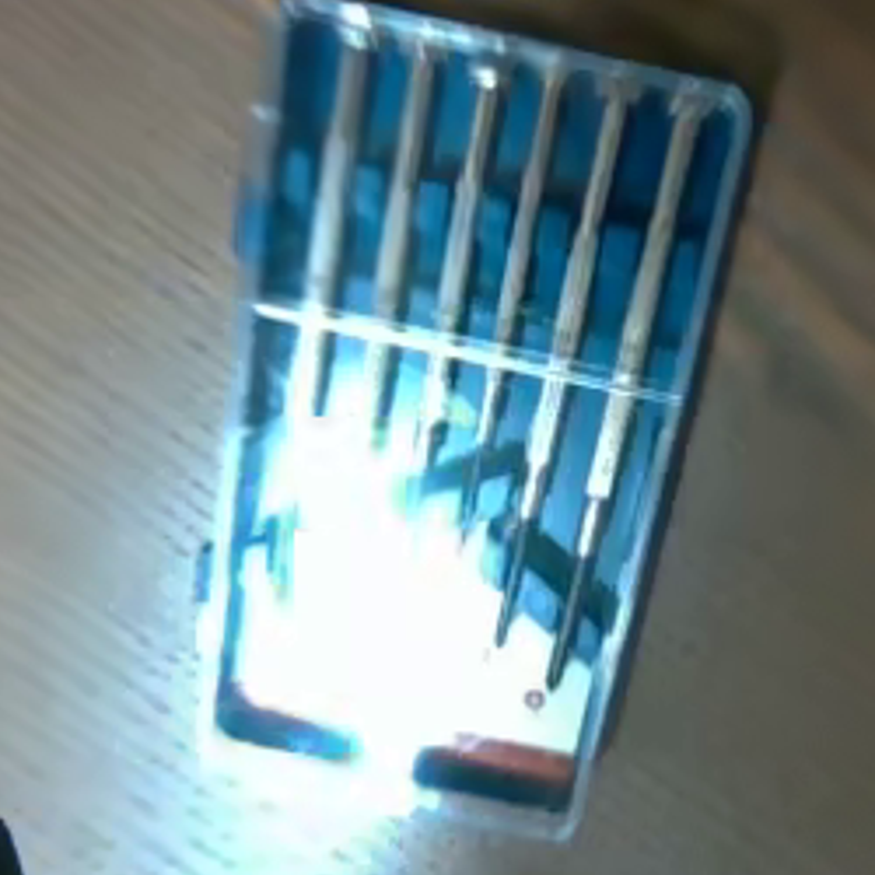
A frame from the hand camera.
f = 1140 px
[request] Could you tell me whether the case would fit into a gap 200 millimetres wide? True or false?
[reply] true
